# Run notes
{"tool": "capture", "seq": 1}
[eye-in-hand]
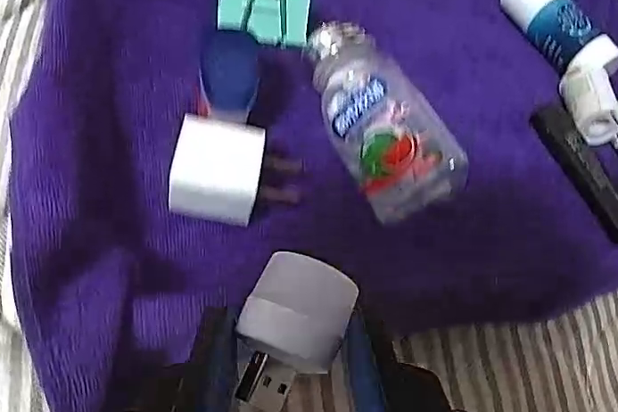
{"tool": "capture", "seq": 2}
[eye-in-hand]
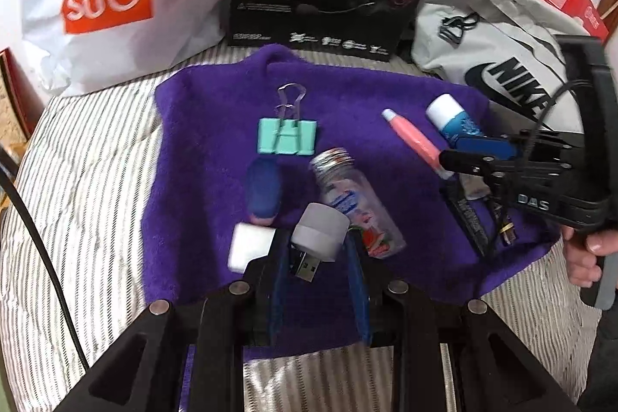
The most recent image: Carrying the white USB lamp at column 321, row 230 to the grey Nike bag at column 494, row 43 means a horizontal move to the right in the frame.
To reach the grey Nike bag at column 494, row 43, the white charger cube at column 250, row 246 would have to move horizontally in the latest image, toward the right.
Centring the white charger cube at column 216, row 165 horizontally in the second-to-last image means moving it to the right.
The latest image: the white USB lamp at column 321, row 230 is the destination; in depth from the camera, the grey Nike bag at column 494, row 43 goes closer
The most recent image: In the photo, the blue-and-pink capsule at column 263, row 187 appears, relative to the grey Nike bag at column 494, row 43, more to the left.
